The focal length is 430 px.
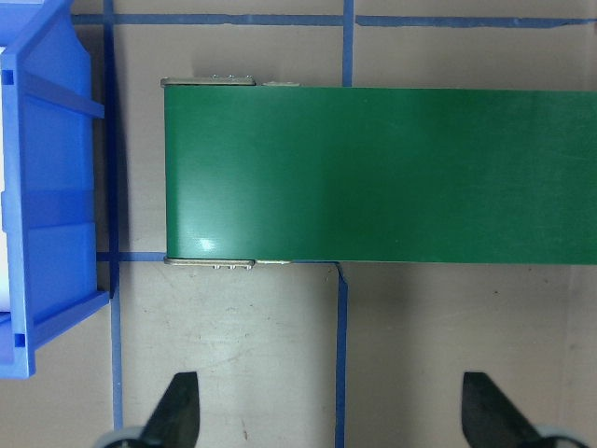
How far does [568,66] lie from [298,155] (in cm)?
29.5

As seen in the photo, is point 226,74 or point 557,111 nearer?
point 557,111

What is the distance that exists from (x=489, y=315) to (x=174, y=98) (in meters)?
0.377

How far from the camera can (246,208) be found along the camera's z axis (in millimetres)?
378

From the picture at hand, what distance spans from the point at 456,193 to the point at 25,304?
0.354m

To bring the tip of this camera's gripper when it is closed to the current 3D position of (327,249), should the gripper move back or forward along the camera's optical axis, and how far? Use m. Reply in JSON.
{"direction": "forward", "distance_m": 0.219}

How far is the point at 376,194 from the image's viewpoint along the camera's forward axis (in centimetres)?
37.7

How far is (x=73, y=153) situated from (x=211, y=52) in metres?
0.164

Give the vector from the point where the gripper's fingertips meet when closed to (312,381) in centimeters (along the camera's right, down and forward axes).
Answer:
(0.0, 10.9, 30.3)

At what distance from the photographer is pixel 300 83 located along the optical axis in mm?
436

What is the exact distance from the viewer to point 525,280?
1.486ft

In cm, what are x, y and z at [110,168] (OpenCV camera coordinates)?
(-19.5, -5.9, 44.4)

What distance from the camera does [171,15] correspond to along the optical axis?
430 mm

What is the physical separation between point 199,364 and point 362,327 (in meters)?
0.178

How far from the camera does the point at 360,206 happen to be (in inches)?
14.88

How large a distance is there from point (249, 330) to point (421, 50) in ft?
1.103

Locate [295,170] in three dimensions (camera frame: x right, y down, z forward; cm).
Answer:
(-0.5, -4.8, 37.6)

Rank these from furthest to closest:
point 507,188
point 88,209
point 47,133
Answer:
point 88,209
point 507,188
point 47,133

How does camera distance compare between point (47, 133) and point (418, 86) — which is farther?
point (418, 86)

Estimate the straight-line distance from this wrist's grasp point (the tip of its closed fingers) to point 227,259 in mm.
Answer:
235

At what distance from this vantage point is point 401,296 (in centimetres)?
45.5

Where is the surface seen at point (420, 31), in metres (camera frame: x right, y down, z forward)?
(0.119, -0.194, 0.430)

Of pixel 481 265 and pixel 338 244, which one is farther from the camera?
pixel 481 265

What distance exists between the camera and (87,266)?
43.0 centimetres

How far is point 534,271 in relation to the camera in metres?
0.452

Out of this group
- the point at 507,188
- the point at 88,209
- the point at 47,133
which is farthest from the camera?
the point at 88,209

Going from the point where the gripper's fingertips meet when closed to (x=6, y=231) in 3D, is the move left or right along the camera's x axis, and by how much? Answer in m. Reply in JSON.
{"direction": "left", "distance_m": 0.226}
